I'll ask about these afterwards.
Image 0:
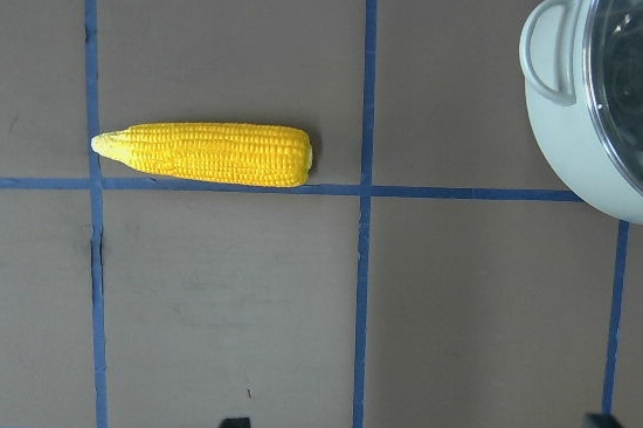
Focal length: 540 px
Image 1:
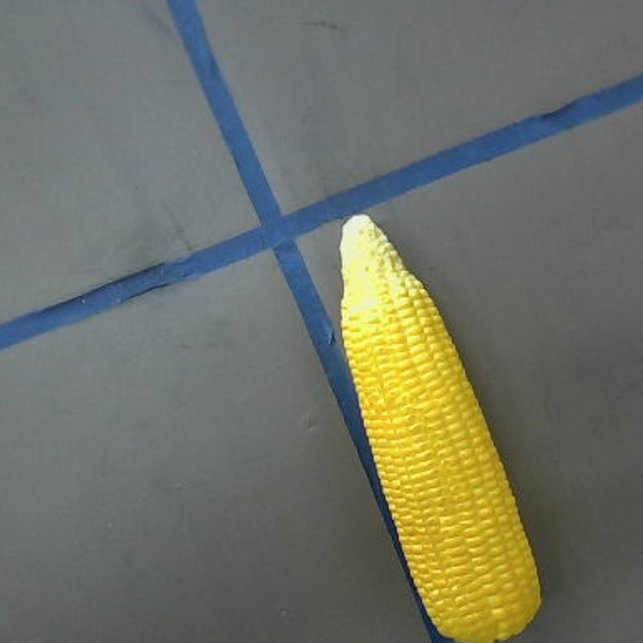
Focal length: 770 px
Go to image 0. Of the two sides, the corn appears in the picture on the left.
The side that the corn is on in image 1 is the right.
